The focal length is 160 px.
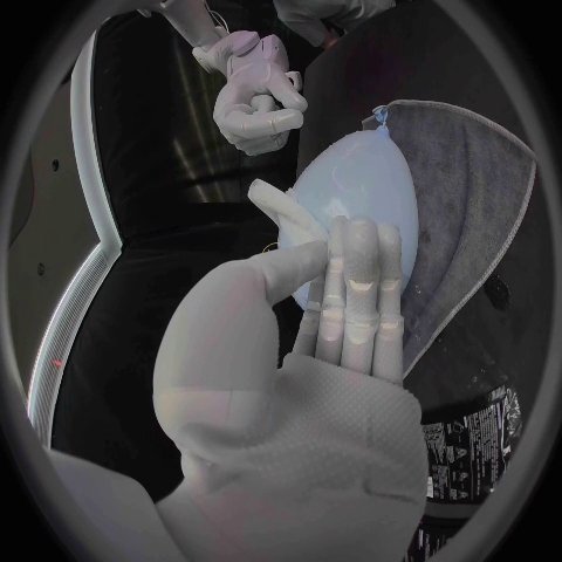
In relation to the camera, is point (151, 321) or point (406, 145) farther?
point (151, 321)

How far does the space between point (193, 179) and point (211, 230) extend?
0.352 m

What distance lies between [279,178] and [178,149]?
2.502 feet

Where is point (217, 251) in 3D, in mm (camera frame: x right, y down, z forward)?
(-464, -176, 1057)

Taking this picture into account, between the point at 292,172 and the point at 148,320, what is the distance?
4.039 ft

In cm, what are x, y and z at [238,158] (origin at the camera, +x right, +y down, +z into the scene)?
(-31.0, -68.8, 95.1)

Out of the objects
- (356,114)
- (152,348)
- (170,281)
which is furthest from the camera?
(170,281)

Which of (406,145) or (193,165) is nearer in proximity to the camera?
(406,145)

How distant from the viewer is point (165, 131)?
72.7 cm

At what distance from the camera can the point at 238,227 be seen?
47.56 inches

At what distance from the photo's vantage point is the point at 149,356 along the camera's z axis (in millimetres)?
596

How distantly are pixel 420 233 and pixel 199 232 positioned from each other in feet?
4.460

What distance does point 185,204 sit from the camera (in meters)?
1.057

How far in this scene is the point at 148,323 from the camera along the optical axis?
700mm

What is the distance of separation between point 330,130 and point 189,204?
114.2 cm

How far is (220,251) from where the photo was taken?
1.053 metres

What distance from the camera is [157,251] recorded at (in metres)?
1.061

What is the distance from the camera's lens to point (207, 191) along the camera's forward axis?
104.4 cm

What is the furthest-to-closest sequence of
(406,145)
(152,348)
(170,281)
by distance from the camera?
(170,281)
(152,348)
(406,145)

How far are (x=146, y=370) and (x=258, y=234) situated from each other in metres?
0.999

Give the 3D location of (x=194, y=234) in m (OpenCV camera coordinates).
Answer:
(-0.717, -0.311, 1.156)

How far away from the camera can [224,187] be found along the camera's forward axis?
1054mm

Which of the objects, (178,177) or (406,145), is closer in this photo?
(406,145)
